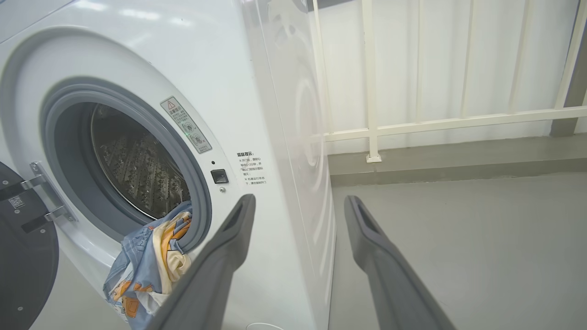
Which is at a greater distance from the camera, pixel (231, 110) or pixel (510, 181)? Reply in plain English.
Pixel (510, 181) is deeper.
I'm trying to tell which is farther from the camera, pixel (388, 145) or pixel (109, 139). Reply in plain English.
Pixel (388, 145).
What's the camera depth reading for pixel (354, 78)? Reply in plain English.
38.2 inches, roughly.
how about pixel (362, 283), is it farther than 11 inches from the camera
Yes
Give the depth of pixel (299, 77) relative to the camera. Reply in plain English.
Its depth is about 15.3 inches.
